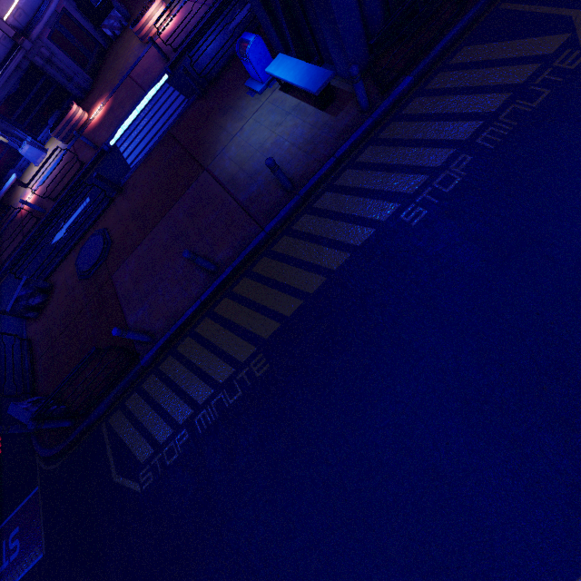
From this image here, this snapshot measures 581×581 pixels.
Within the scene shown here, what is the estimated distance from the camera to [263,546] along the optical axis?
5.23 m

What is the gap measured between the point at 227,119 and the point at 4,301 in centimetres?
1426

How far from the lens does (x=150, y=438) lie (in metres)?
7.27

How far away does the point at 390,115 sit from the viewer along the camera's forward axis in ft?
22.9

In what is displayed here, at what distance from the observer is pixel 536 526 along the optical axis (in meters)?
3.78

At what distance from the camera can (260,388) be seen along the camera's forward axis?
247 inches

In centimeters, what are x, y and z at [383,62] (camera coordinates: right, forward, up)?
(237, 739, 581)

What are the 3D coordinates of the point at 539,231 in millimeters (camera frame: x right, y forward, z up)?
(4125, 4809, 984)

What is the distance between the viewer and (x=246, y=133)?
9141mm

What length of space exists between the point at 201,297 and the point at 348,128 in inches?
224

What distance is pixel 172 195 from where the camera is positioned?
9984 mm

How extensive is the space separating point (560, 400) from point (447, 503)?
7.12ft

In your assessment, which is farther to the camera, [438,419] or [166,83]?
[166,83]

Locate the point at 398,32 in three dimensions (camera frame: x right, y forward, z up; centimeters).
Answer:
(270, 730, 649)

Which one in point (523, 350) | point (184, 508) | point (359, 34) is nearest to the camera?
point (523, 350)

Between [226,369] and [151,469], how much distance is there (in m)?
3.04

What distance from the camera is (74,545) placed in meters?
7.29

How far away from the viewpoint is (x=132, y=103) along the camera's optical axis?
1436 cm

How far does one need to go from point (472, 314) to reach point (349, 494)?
366cm

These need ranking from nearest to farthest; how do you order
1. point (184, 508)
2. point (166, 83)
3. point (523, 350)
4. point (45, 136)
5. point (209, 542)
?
point (523, 350) < point (209, 542) < point (184, 508) < point (166, 83) < point (45, 136)

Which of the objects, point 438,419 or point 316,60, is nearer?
point 438,419

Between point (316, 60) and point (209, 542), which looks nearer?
point (209, 542)

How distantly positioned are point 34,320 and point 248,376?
10843mm
